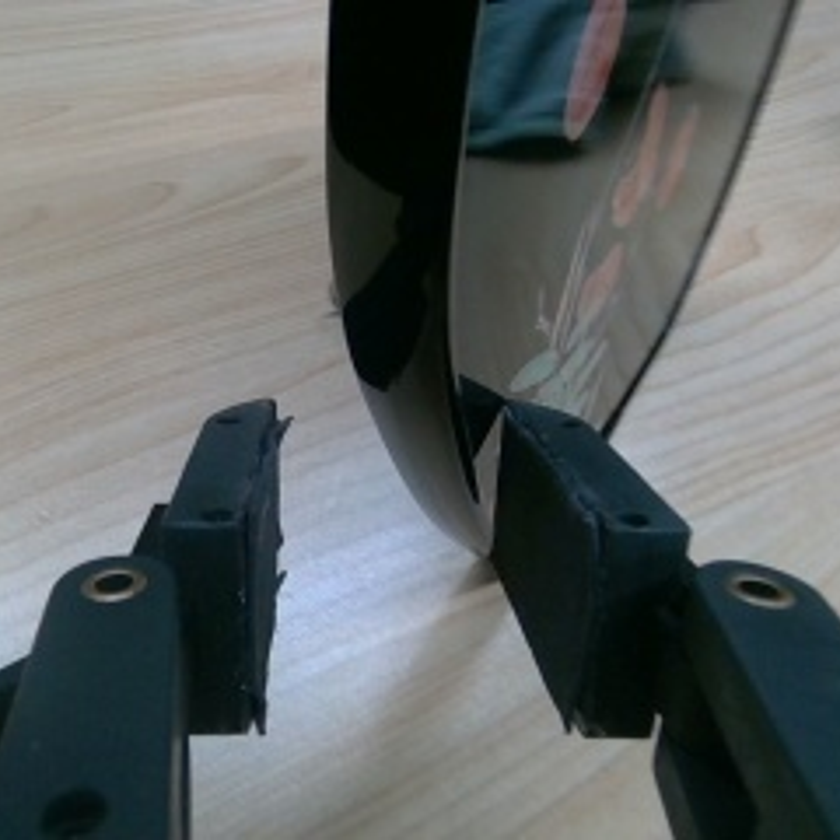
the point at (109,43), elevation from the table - 0 millimetres
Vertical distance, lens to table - 148 millimetres
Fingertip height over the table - 58 millimetres
